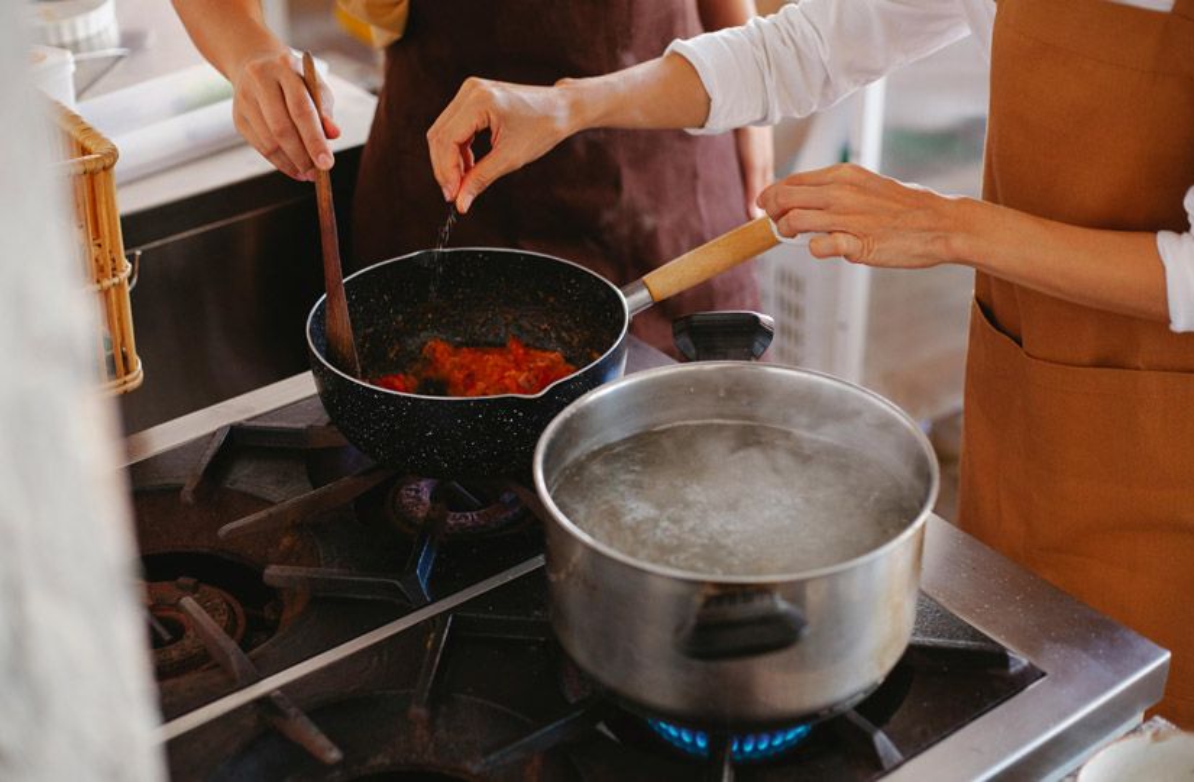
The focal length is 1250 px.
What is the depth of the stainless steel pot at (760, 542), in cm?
80.5
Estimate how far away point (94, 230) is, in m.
1.222
